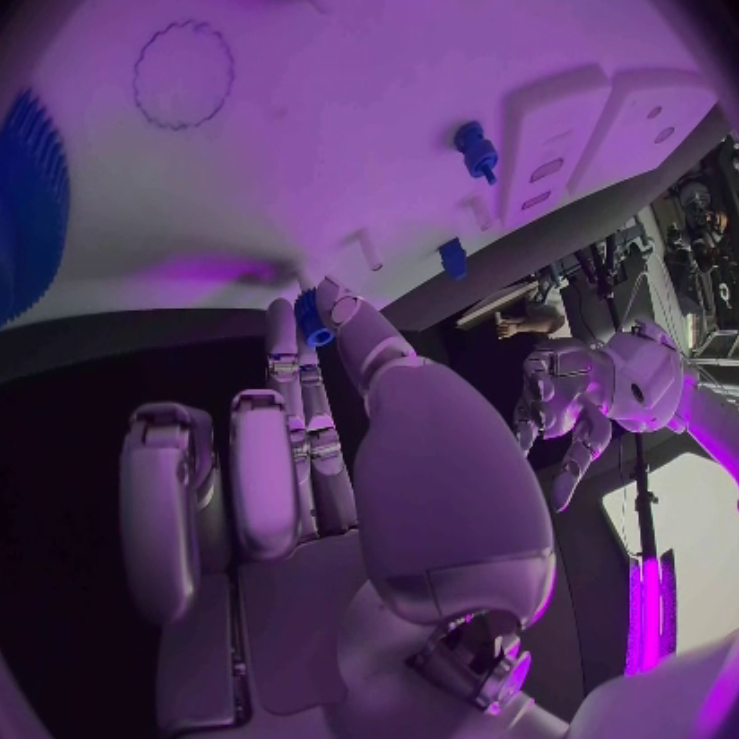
Input: How far is point x=413, y=264 from me, looking through this camera? Reply in plain English.
Output: Looking through the camera, point x=413, y=264 is about 20.2 centimeters away.
Input: How far does point x=479, y=183 lie from the point of view of this shot? Reply in plain English.
Output: Point x=479, y=183 has a depth from the camera of 12.0 centimeters.
Input: How far would I have to move to get from point x=325, y=269 to point x=411, y=268 in a straight line? Reply in plain English.
Output: Point x=411, y=268 lies at a distance from point x=325, y=269 of about 9.1 centimeters.
Input: Quick one: how much further out is point x=325, y=269 than point x=266, y=191? Reply in plain English.
Output: Taking point x=266, y=191 as the reference, point x=325, y=269 is farther away by 7.4 centimeters.
Input: Give the depth of point x=411, y=268 relative to the camera. Reply in plain English.
Output: Point x=411, y=268 is at a depth of 20.7 centimeters.
